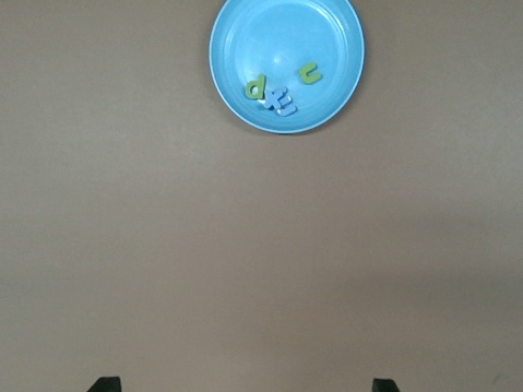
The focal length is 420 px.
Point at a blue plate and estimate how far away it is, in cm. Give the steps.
Position in the image: (281, 24)
Edge pixels: (210, 54), (364, 54)
Span in pixels = 364 - 210 = 154 px
True span ≈ 19.8 cm
Depth = focal length * true span / span in pixels = 420 * 19.8 / 154 = 54.0 cm
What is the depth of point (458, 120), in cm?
56.7
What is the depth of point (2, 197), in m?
0.619
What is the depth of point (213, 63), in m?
0.547
